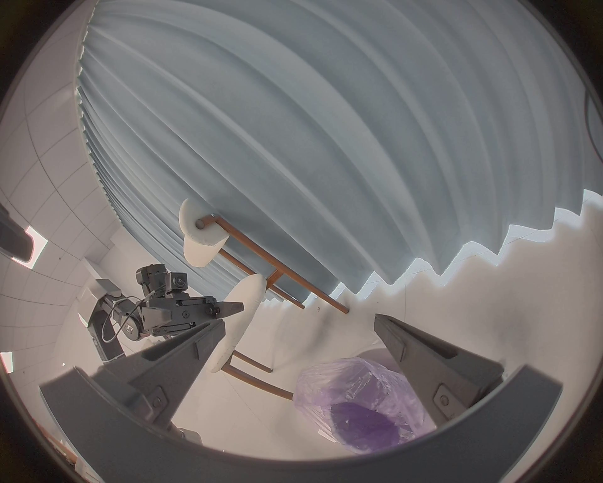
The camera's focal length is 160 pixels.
From the camera, how far is point (421, 210)?
A) 0.348 m B) 1.214 m C) 0.650 m
=> A
From the camera, how far is point (227, 171)?
A) 0.477 m B) 0.734 m C) 1.128 m D) 1.733 m
=> A
From the camera, how far is point (395, 237)?
A) 0.754 m B) 0.519 m
=> B
From the camera, how far is point (417, 192)?
A) 0.090 m B) 0.139 m C) 0.332 m D) 0.214 m
=> C
From the camera, how far is point (424, 181)?
A) 0.168 m B) 0.653 m C) 0.331 m D) 0.085 m
=> C
From the camera, how far is point (169, 146)?
A) 0.497 m B) 0.326 m
=> A
Now find how far point (374, 102) is from point (417, 192).
A) 0.451 m B) 0.228 m
=> B
